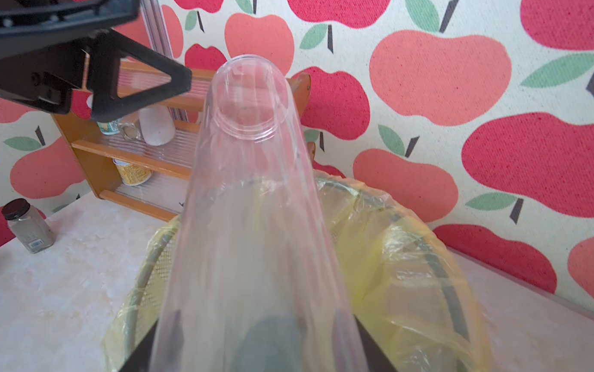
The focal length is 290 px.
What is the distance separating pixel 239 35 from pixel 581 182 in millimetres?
613

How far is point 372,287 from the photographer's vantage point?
254 millimetres

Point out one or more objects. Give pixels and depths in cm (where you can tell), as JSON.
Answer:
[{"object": "tall jar", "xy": [254, 235]}, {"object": "yellow-bagged bin", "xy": [456, 298], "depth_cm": 21.4}]

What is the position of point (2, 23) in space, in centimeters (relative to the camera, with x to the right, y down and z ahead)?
(-10.9, -5.6, 8.8)

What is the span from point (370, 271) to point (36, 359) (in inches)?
20.54

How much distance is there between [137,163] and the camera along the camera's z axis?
0.50 meters

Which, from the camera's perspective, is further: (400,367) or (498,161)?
(498,161)

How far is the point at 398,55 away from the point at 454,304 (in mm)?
385

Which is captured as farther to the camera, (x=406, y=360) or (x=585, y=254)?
(x=585, y=254)

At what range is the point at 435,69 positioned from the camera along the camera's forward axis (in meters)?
0.47

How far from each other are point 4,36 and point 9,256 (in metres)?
0.69

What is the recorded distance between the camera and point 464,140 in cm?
51.1

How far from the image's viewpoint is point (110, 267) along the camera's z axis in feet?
1.72

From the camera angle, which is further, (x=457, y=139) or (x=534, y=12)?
(x=457, y=139)

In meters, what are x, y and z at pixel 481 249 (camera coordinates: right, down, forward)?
(0.328, 0.105, 0.597)

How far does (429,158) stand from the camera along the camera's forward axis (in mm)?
555

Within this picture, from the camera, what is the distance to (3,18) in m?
0.09

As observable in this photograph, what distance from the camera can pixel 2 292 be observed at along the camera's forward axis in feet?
1.56
